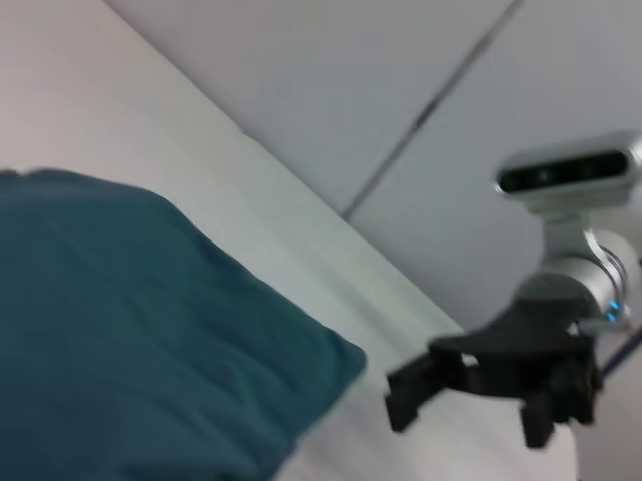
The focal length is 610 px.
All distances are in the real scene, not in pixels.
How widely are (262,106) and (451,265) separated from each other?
34.5 centimetres

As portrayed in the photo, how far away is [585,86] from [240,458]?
2.012ft

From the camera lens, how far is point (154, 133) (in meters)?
0.627

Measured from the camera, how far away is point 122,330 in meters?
0.341

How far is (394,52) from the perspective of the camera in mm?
787

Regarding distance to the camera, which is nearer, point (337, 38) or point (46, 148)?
point (46, 148)

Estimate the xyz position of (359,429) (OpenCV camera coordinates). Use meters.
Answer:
(0.031, 0.128, 0.424)

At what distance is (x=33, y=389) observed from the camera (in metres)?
0.269

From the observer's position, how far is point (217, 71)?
886 mm

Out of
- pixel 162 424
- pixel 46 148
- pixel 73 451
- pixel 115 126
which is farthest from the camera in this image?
pixel 115 126

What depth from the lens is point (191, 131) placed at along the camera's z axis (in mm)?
713

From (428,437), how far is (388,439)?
0.058 meters

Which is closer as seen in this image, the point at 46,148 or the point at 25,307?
the point at 25,307

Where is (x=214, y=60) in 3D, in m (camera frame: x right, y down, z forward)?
(-0.144, -0.266, 0.885)

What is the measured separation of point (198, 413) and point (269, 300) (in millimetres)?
155

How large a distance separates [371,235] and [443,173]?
0.421 feet

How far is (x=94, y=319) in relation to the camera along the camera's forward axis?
0.332 meters

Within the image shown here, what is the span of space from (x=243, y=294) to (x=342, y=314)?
139 mm

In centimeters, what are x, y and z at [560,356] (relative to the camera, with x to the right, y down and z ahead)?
(13.6, 6.2, 34.1)

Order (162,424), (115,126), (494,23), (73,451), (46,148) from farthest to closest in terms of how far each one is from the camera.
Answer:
(494,23), (115,126), (46,148), (162,424), (73,451)

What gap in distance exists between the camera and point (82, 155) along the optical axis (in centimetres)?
48.1

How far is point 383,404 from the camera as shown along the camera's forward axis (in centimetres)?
47.7

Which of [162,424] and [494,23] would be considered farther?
[494,23]
